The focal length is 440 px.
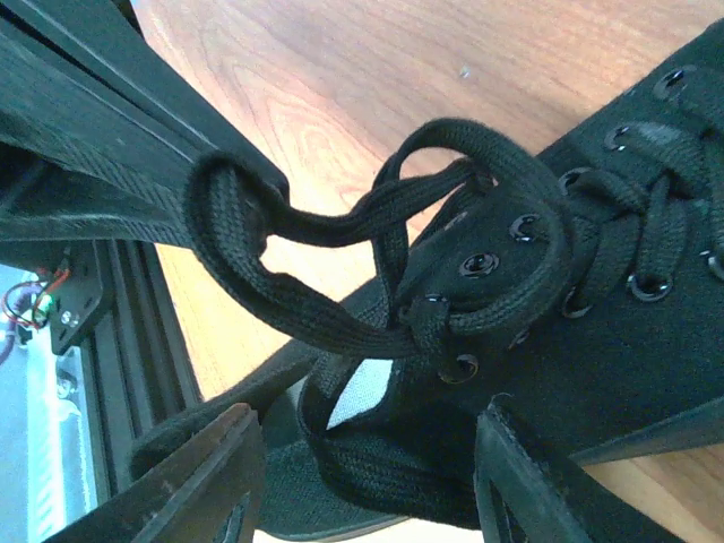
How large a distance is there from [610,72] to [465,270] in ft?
0.365

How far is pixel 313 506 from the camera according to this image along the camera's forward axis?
12.8 centimetres

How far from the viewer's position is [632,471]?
0.121m

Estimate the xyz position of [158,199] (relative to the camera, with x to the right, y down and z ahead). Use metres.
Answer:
(-0.032, -0.011, 0.070)

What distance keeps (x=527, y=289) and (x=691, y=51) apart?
0.085m

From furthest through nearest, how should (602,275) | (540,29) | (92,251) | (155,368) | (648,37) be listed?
(92,251) → (155,368) → (540,29) → (648,37) → (602,275)

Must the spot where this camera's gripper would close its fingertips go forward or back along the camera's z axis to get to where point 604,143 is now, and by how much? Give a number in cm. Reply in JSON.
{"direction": "forward", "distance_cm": 1.7}

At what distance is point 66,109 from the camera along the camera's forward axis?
0.204 ft

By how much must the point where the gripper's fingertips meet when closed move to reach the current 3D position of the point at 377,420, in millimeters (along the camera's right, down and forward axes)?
(2, 1, 8)

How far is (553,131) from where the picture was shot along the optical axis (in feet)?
0.548

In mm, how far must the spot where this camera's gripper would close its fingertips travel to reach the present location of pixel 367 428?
9

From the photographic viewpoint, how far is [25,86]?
2.39 inches

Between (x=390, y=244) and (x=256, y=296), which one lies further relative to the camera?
(x=390, y=244)

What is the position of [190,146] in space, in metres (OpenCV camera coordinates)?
(-0.027, -0.019, 0.069)

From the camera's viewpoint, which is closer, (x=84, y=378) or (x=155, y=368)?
(x=155, y=368)

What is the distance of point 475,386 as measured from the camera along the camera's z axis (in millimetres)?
109

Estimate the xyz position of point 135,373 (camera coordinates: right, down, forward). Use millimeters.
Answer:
(-142, 64, 275)

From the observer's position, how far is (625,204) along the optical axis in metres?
0.099

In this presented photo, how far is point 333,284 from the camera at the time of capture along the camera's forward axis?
0.205 m

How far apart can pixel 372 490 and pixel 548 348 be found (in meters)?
0.052

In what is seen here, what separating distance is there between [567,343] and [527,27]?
0.489 ft

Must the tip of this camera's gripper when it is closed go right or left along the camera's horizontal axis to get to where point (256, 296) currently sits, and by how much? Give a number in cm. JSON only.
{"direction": "left", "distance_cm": 1.7}

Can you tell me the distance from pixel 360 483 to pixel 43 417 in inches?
12.92

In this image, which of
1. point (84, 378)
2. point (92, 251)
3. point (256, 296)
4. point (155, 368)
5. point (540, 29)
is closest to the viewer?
point (256, 296)

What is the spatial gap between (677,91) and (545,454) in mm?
91

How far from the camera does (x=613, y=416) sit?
0.102m
